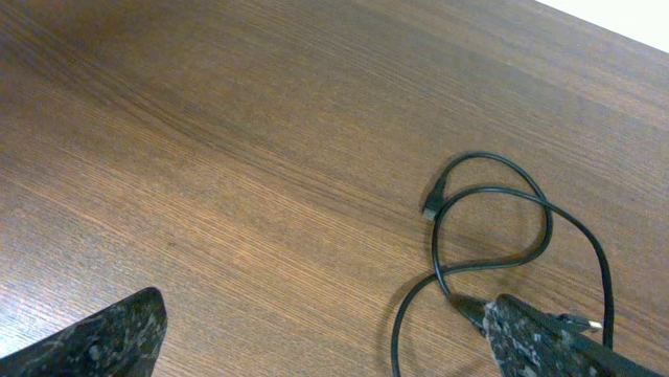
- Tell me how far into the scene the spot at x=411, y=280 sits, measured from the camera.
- Around 0.302 metres.
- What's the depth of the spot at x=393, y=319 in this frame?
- Around 0.287 metres.
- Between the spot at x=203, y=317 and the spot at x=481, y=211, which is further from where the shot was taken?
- The spot at x=481, y=211.
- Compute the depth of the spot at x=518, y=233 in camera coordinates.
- Around 0.334 metres.
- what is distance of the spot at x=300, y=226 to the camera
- Around 0.310 metres.
